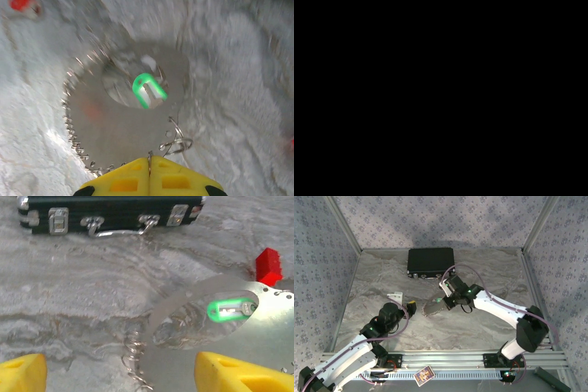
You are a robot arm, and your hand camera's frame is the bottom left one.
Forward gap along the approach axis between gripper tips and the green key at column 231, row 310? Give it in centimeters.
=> 13.1 cm
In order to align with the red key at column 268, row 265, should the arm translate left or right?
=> right
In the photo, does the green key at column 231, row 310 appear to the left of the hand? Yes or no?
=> no
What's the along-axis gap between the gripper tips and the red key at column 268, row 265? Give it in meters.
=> 0.272 m
